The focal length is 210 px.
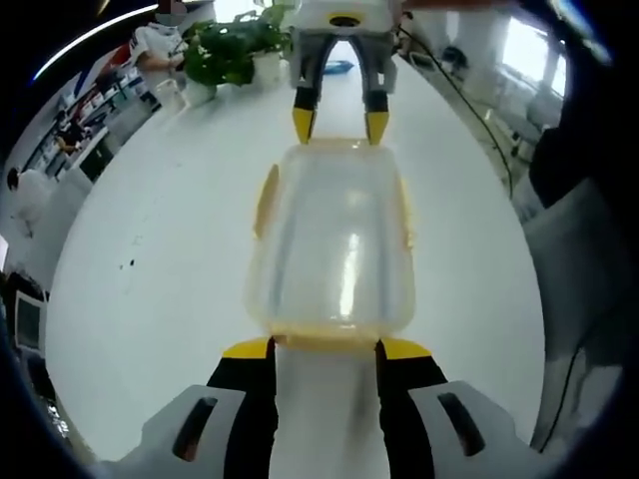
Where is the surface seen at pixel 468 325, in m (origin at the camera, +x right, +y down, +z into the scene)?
(0.145, 0.087, 0.165)

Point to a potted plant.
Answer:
(232, 50)

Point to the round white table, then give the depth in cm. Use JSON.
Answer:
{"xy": [160, 259], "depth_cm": 22.0}

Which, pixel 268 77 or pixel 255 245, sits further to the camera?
pixel 268 77

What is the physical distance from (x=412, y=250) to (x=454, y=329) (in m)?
0.095

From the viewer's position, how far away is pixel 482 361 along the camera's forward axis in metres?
0.143

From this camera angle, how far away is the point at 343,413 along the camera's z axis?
0.135 metres

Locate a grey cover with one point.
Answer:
(574, 269)

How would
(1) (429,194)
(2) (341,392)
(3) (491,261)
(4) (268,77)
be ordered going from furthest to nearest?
(4) (268,77) > (1) (429,194) > (3) (491,261) > (2) (341,392)

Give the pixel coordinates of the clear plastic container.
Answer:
[334, 235]

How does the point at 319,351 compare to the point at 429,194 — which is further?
the point at 429,194

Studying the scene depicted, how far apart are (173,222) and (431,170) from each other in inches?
15.30

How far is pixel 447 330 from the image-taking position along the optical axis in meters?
0.166

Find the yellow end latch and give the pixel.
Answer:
[327,341]

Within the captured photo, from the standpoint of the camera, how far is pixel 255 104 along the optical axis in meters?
0.427

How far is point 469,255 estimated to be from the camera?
0.203m

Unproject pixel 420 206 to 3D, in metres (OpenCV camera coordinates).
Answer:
(0.117, -0.041, 0.240)

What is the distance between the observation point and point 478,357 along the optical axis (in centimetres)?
14.6

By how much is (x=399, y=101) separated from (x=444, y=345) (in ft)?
1.620

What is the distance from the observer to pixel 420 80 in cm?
51.6

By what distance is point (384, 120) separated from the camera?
0.563 feet

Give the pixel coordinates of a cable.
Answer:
[469, 110]

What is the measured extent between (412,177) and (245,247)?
0.234m
